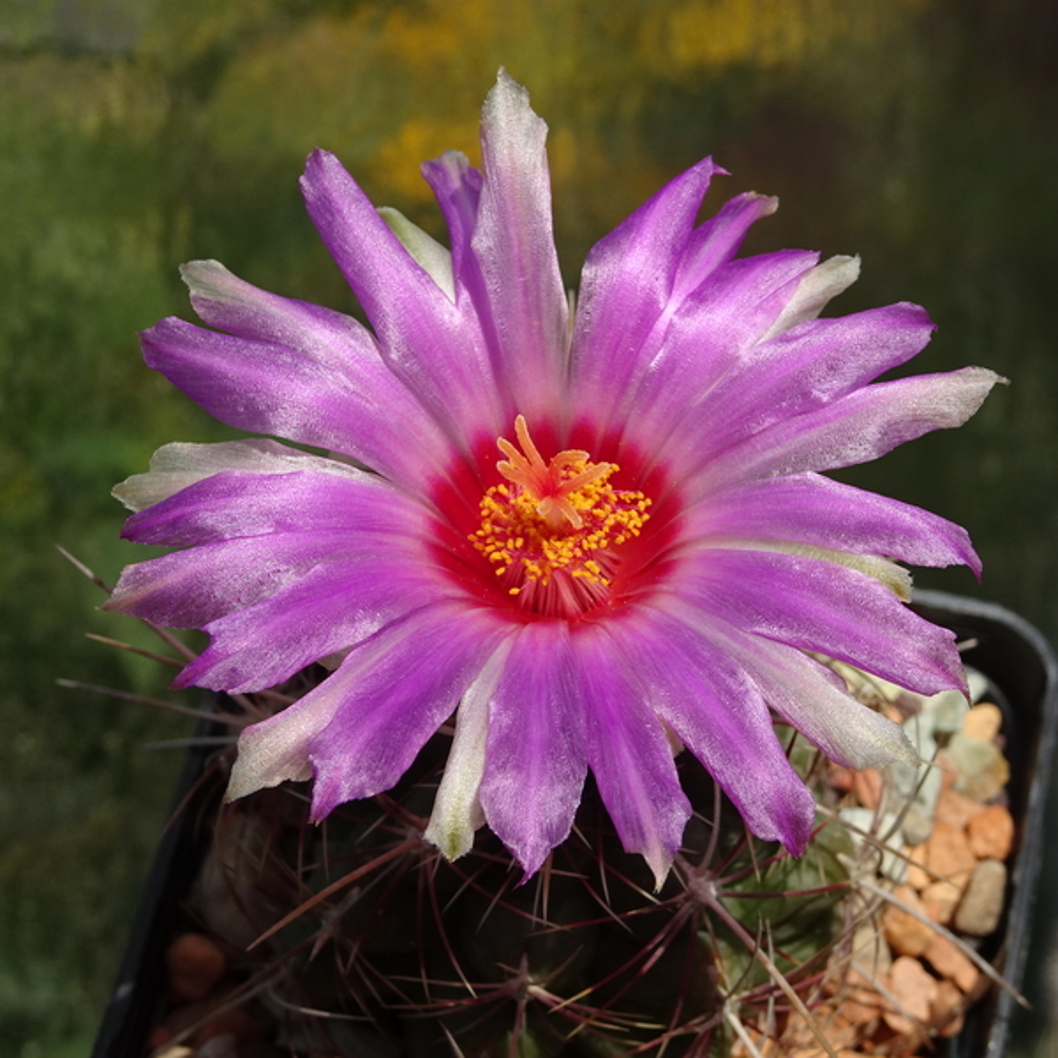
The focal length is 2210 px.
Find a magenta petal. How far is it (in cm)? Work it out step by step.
Pixel: (281, 508)
Edges: (126, 522), (418, 505)
Span in pixels = √((418 - 126)² + (522 - 505)²) = 292 px
True span ≈ 2.2 cm
Depth = focal length × true span / span in pixels = 2210 × 2.2 / 292 = 16.7 cm
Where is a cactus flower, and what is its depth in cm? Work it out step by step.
Pixel: (545, 510)
Edges: (129, 482), (976, 559)
Span in pixels = √((976 - 129)² + (559 - 482)²) = 850 px
True span ≈ 6.6 cm
Depth = focal length × true span / span in pixels = 2210 × 6.6 / 850 = 17.2 cm
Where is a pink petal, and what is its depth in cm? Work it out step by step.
Pixel: (519, 254)
Edges: (501, 71), (536, 417)
Span in pixels = √((536 - 501)² + (417 - 71)²) = 348 px
True span ≈ 2.8 cm
Depth = focal length × true span / span in pixels = 2210 × 2.8 / 348 = 17.8 cm
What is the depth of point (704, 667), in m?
0.162
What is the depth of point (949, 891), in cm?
23.2
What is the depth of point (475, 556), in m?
0.188
